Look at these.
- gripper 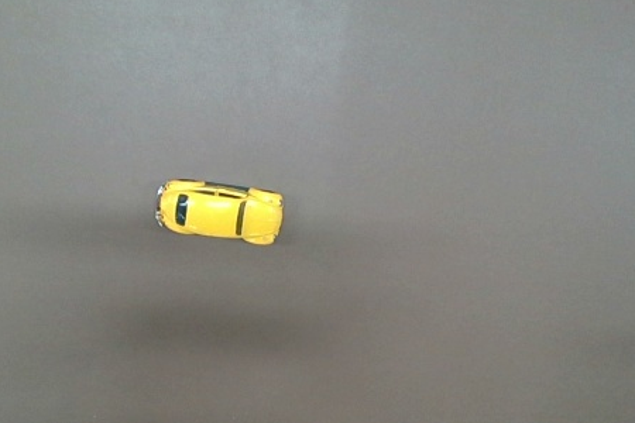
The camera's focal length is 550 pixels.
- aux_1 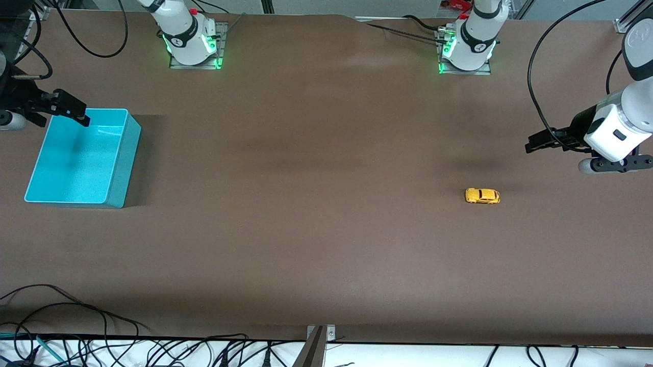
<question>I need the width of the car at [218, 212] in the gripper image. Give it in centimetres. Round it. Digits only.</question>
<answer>5</answer>
